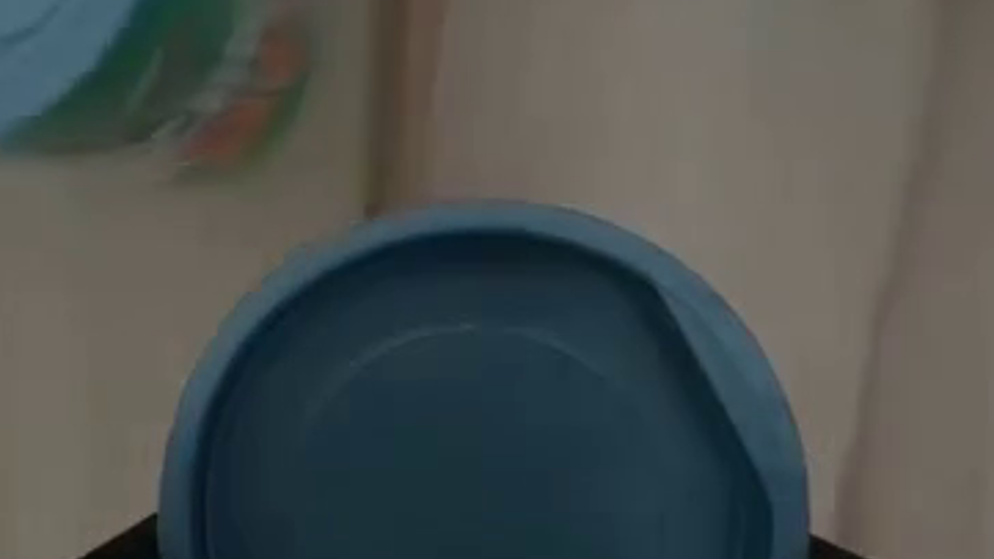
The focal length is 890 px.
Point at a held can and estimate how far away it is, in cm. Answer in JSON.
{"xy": [483, 527], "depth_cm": 9.2}
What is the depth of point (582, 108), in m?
0.21
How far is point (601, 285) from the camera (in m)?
0.09
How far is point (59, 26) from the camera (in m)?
0.11
